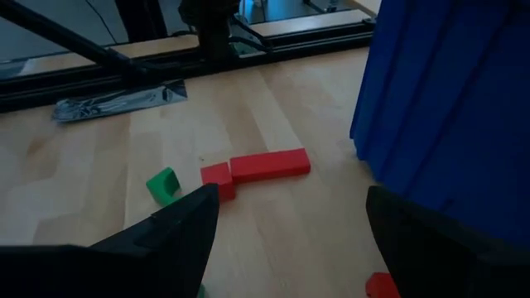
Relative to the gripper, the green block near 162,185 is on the left.
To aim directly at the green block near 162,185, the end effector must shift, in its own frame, down.
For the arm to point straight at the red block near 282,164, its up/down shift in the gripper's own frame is 3 inches down.
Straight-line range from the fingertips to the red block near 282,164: 8 inches.
